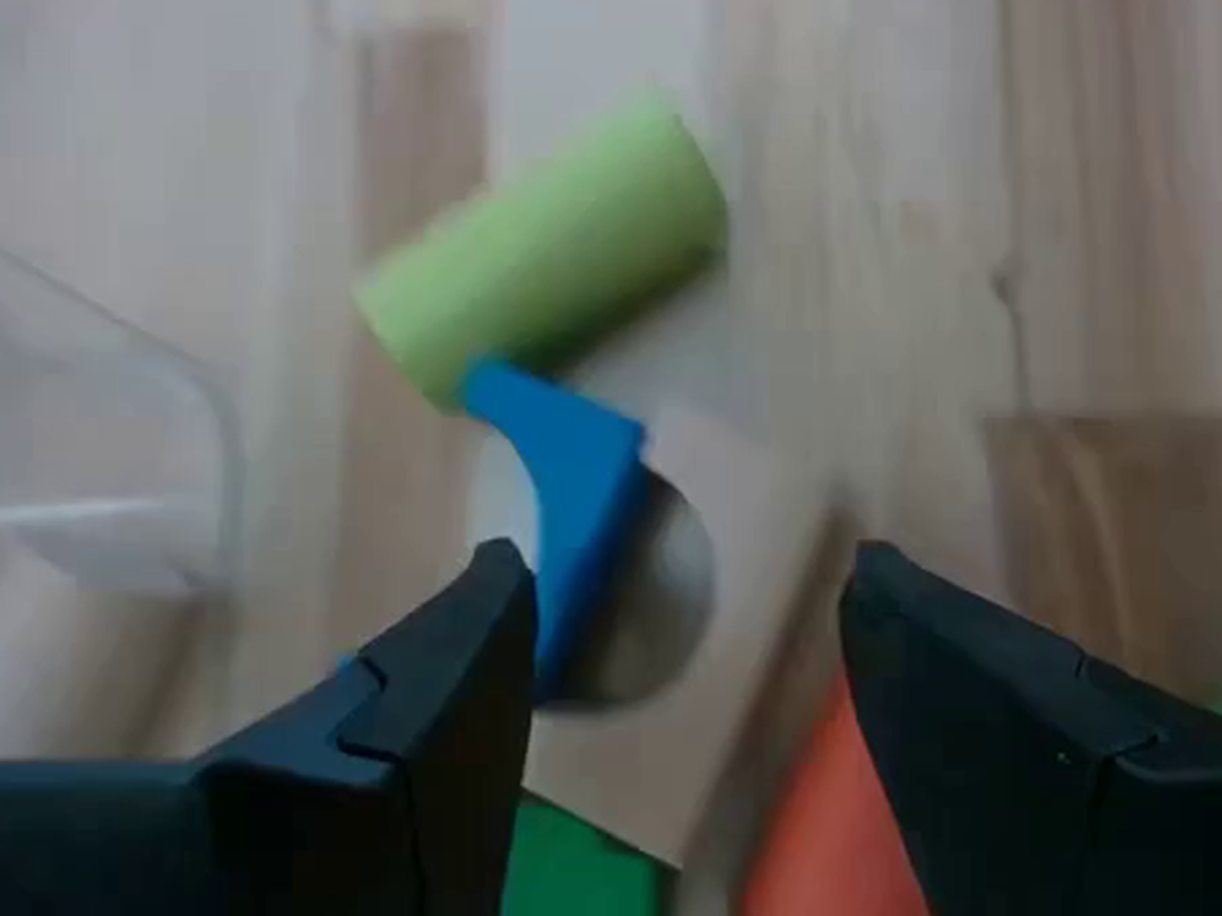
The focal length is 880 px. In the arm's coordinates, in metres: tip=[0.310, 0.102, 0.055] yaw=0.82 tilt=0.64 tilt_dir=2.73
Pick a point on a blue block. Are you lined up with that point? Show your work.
Blue block: at (573, 497)
Going straight down, the gripper lands at: (706, 599)
Error right in the image ≈ -0.020 m
Error up in the image ≈ 0.016 m
Image right, in the arm's axes = (cos(yaw), sin(yaw)) = (cos(0.82), sin(0.82)) = (0.682, 0.731)
Image up, in the arm's axes = (-sin(yaw), cos(yaw)) = (-0.731, 0.682)
Move = error right · image right + error up · image up = -0.020 · (0.682, 0.731) + 0.016 · (-0.731, 0.682) = (-0.025, -0.004) m
New position = tip + move = (0.310, 0.102) + (-0.025, -0.004) = (0.285, 0.098) m
Length of the move = √((-0.025)² + (-0.004)²) = 0.025 m
Lined up (within 0.02 m)? 0.025 ≥ 0.02, so no
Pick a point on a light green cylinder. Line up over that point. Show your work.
Light green cylinder: at (543, 242)
Going straight down, the gripper lands at: (706, 599)
Error right in the image ≈ -0.025 m
Error up in the image ≈ 0.057 m
Image right, in the arm's axes = (cos(yaw), sin(yaw)) = (cos(0.82), sin(0.82)) = (0.682, 0.731)
Image up, in the arm's axes = (-sin(yaw), cos(yaw)) = (-0.731, 0.682)
Move = error right · image right + error up · image up = -0.025 · (0.682, 0.731) + 0.057 · (-0.731, 0.682) = (-0.059, 0.021) m
New position = tip + move = (0.310, 0.102) + (-0.059, 0.021) = (0.251, 0.123) m
Length of the move = √((-0.059)² + 0.021²) = 0.063 m
Lined up before moving (within 0.02 m)? 0.063 ≥ 0.02, so no
